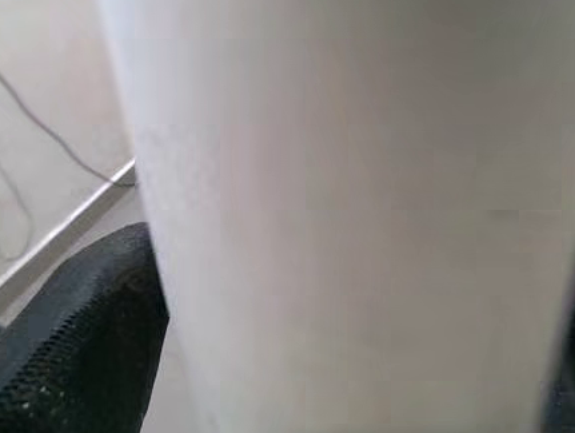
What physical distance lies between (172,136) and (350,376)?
3.2 cm

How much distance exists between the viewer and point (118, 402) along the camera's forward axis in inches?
2.87

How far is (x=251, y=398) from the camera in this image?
0.069 meters

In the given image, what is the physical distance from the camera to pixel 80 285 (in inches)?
2.85

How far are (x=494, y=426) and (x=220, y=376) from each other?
1.33 inches

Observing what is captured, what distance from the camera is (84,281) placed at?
0.073m

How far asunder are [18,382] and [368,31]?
0.170ft

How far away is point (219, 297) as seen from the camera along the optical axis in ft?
0.207

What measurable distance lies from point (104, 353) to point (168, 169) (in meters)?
0.027

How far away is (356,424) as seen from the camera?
0.063 metres

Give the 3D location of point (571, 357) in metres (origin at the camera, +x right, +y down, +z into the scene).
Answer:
(0.044, 0.022, 0.083)

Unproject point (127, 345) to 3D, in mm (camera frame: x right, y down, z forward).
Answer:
(-21, 17, 75)

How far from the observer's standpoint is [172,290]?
7.2 cm

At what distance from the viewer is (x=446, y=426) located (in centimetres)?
6.2

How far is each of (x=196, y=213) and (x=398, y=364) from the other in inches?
1.06

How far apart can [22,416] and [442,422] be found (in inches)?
1.80

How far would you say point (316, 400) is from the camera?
0.063m

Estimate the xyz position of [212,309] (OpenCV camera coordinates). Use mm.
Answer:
(-9, 11, 65)
